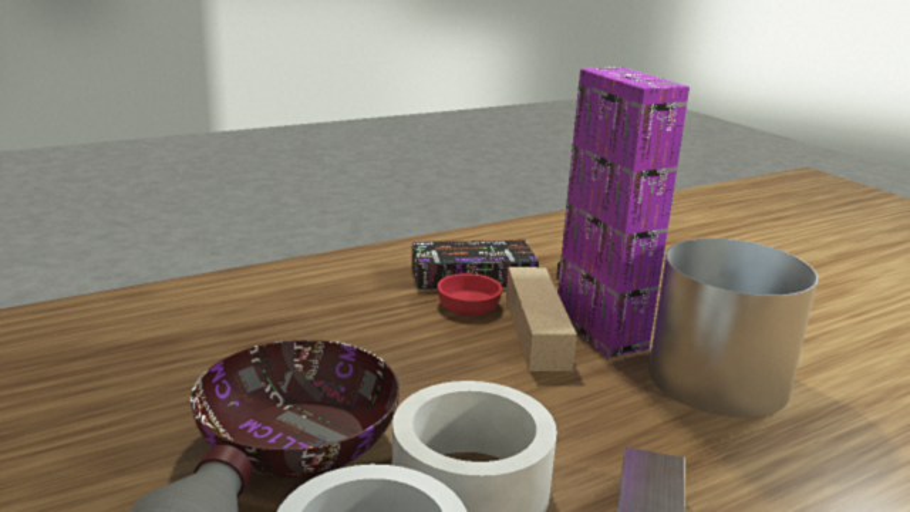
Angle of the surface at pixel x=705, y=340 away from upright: 0 degrees
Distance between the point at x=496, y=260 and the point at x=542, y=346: 16 centimetres
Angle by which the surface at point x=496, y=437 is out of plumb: 0 degrees
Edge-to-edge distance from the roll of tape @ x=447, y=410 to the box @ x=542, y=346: 11 centimetres
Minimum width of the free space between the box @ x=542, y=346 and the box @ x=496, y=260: 3 centimetres
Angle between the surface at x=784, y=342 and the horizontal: 90 degrees
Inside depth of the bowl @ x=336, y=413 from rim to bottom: 4 centimetres
